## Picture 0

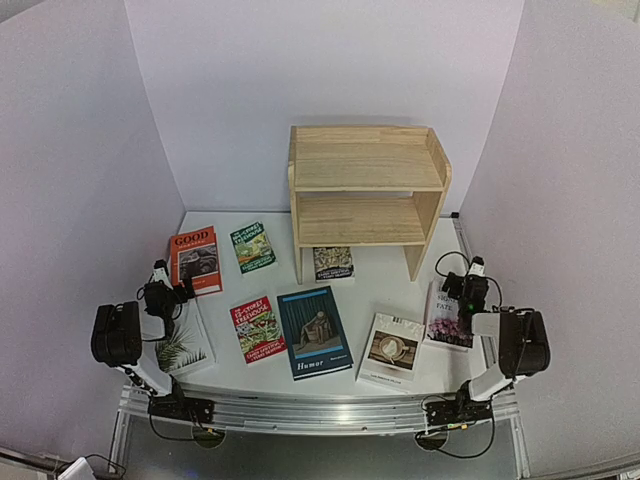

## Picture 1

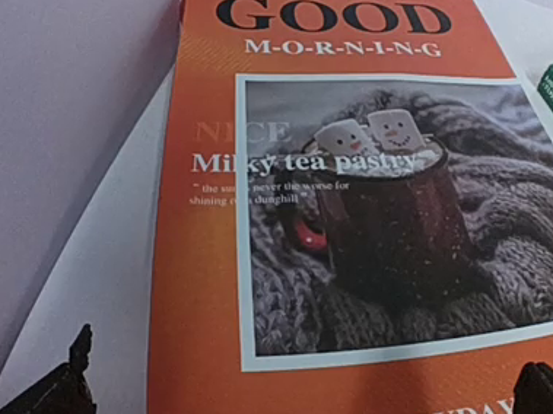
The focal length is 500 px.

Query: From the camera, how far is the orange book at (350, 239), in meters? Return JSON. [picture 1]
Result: {"value_m": 0.171}
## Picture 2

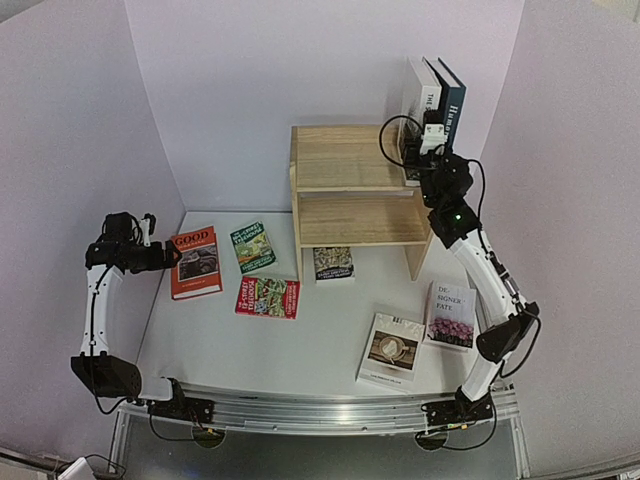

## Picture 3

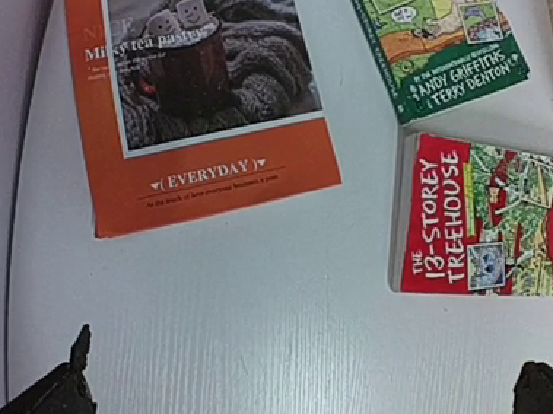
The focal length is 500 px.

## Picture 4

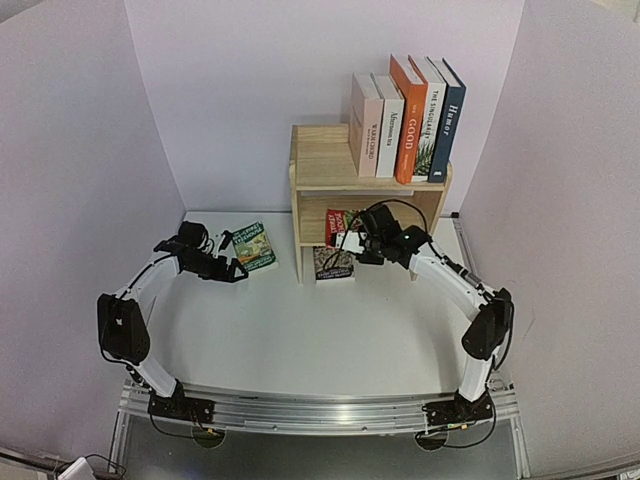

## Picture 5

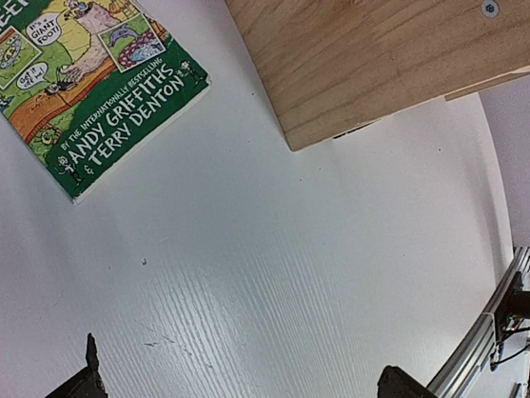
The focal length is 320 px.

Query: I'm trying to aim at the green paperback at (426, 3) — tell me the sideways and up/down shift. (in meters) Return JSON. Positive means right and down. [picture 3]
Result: {"right_m": 0.105, "down_m": -0.020}
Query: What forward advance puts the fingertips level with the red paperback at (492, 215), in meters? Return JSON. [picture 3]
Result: {"value_m": 0.281}
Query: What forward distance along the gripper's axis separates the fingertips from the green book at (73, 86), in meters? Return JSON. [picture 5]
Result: {"value_m": 0.147}
